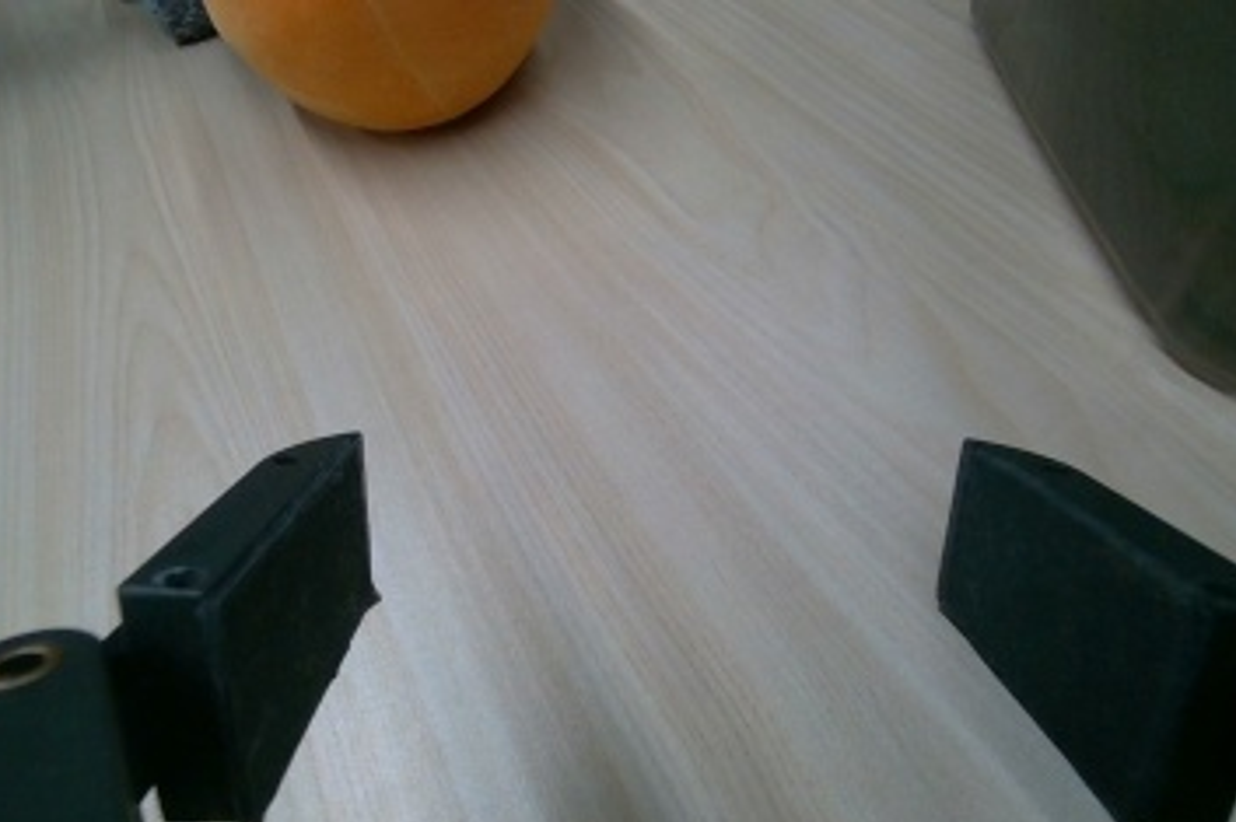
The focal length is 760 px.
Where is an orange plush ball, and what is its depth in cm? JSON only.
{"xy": [386, 64], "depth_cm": 23.4}
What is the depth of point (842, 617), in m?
0.150
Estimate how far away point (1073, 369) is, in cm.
17.8
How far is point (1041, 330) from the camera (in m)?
0.186
